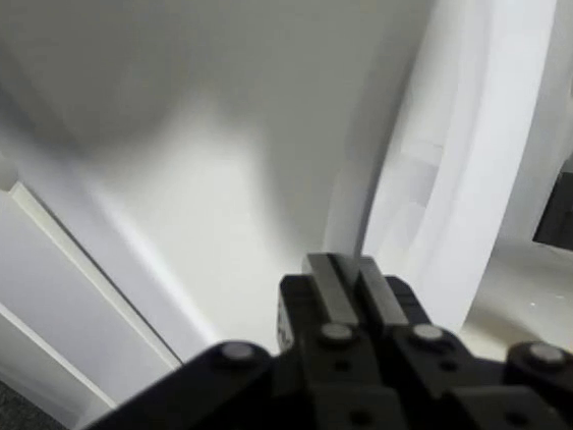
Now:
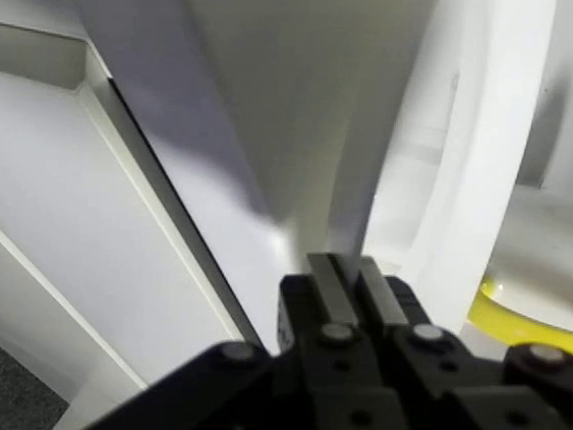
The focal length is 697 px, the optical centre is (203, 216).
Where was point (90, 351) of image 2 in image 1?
[75, 386]
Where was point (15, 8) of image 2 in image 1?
out of view
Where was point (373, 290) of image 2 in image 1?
on the gripper
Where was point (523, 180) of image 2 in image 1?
hidden
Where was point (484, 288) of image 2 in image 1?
hidden
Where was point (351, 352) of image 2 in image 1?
on the gripper
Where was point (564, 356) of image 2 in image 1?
on the gripper
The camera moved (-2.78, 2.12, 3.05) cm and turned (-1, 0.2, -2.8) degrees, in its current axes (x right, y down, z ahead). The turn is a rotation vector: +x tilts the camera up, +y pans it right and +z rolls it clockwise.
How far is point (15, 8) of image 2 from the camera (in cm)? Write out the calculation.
Match in image 1: out of view, so can't triangulate
Estimated depth ≈ 22.7 cm
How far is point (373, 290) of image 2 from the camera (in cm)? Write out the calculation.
Match in image 1: it moves with the camera, so can't triangulate
Estimated depth ≈ 14.8 cm
